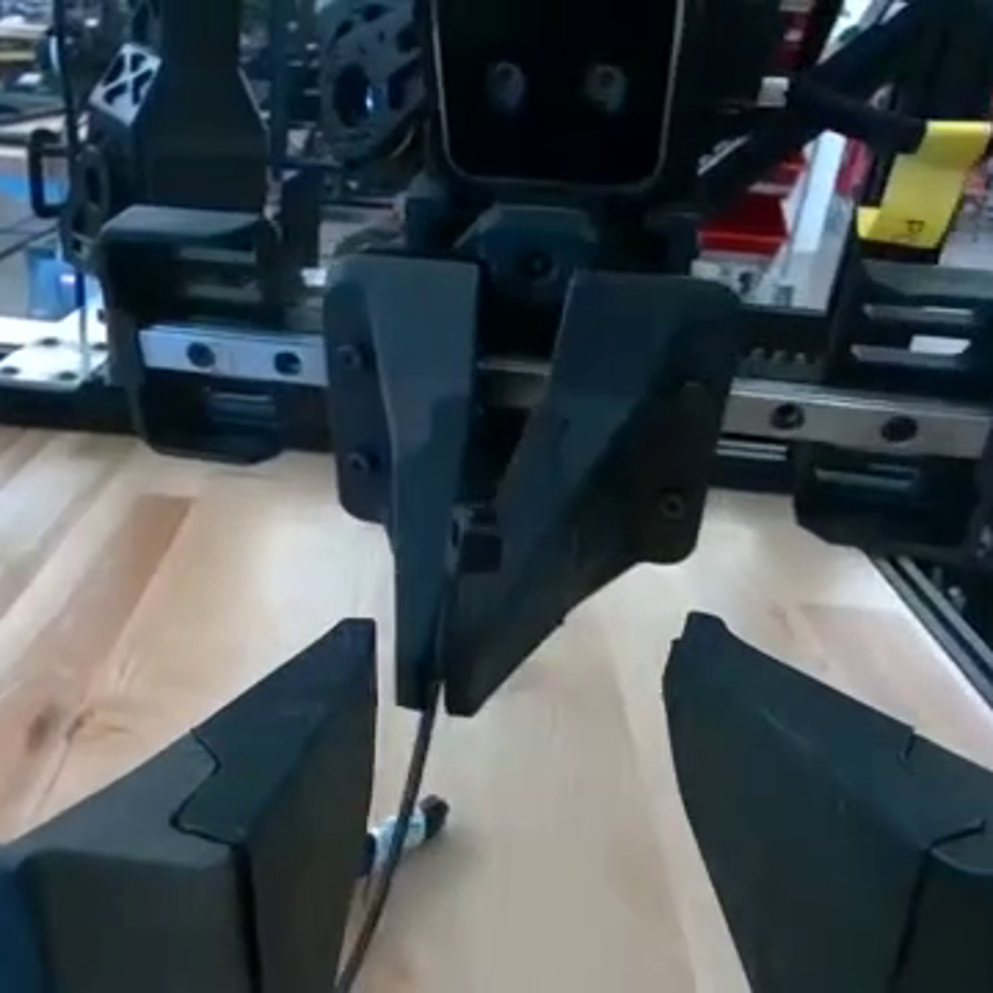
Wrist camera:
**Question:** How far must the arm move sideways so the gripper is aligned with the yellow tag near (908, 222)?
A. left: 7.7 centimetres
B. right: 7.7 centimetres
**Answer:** B

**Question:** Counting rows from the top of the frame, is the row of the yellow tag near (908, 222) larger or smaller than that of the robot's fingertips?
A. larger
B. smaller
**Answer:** B

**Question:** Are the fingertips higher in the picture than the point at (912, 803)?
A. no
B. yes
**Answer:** B

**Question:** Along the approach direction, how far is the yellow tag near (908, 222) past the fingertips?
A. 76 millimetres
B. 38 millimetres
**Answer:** A

